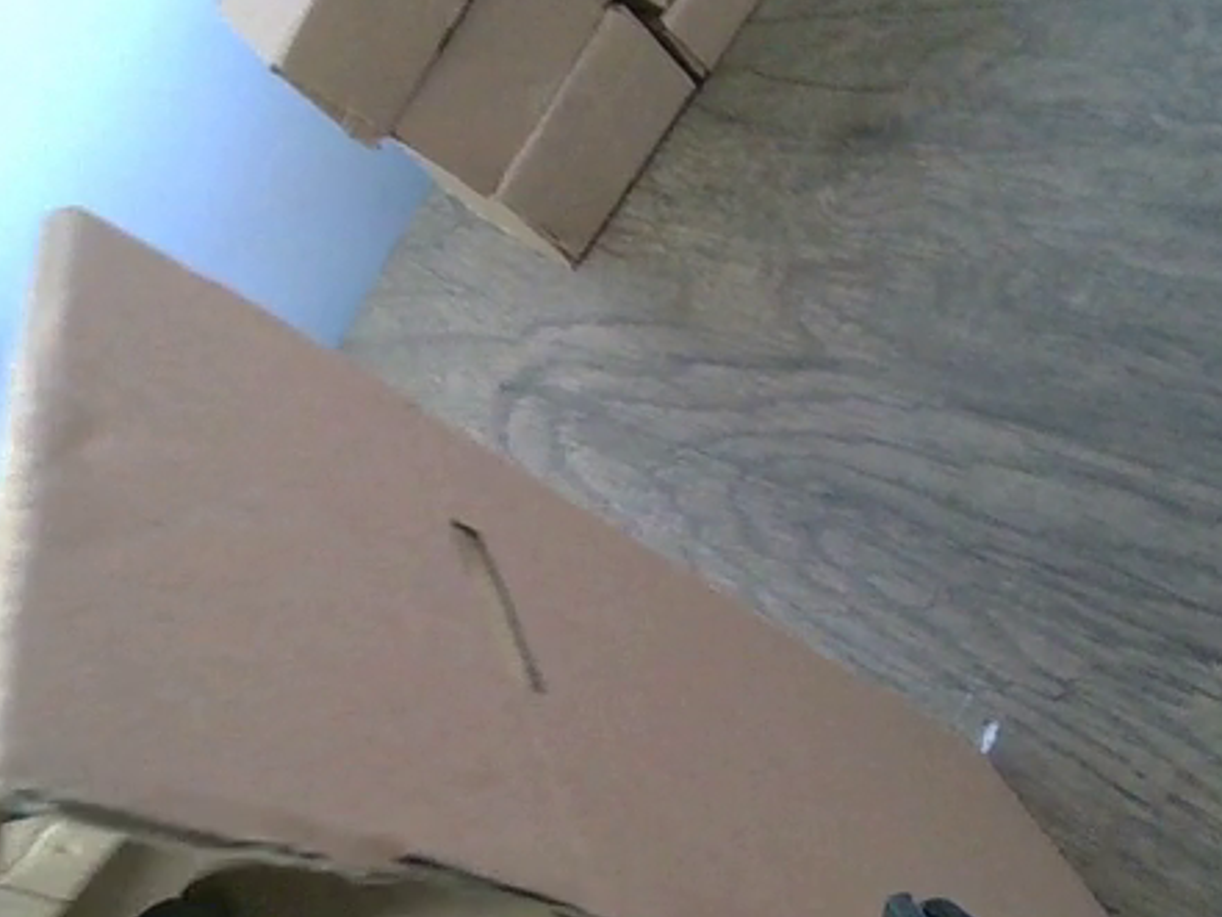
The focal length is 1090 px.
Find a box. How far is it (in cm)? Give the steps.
Location: (522, 37)
Edge pixels: (457, 28), (557, 88)
Size in pixels = √((557 − 457)² + (88 − 28)²) = 117 px
Actual size ≈ 4.7 cm
Distance from the camera = focal length × actual size / size in pixels = 1090 × 4.7 / 117 = 43.8 cm
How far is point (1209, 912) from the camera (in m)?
0.217
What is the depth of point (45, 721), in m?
0.072
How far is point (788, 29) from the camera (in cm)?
44.1
